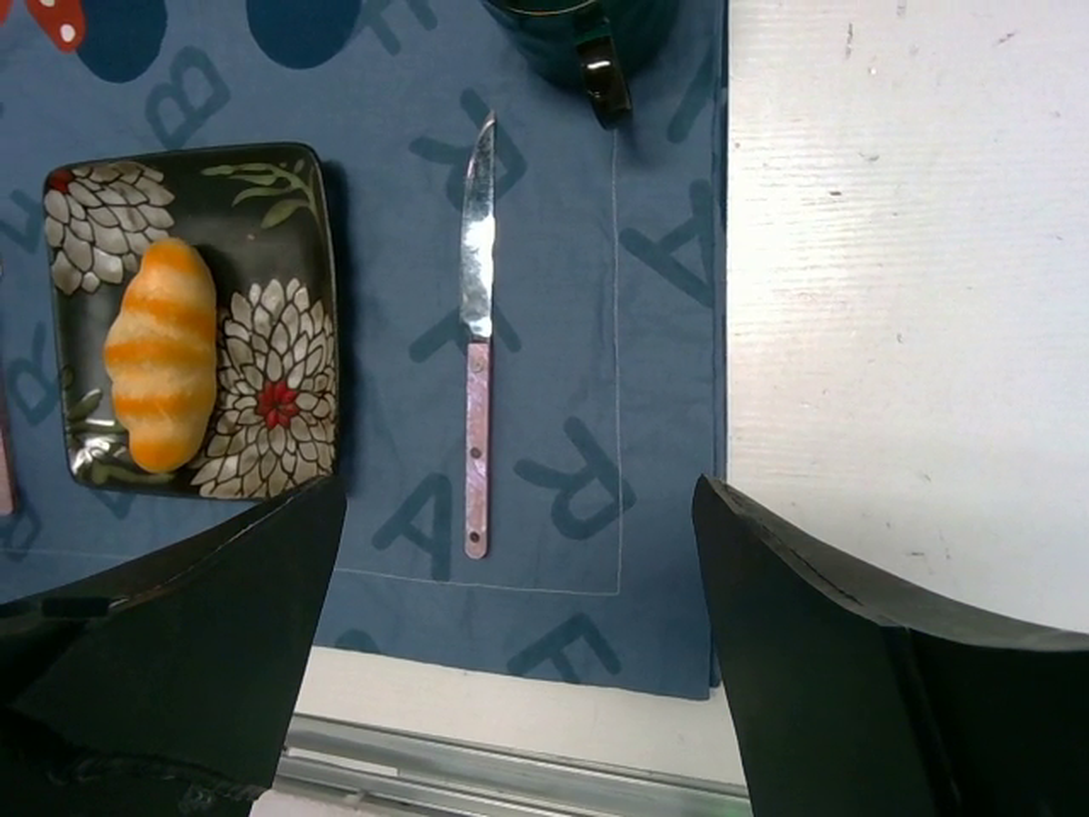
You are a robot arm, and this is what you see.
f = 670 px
which is narrower irl: the plate at pixel 247,205 or the bread?

the bread

If you start at the bread and move toward the plate at pixel 247,205 in the picture, do you go down or up?

up

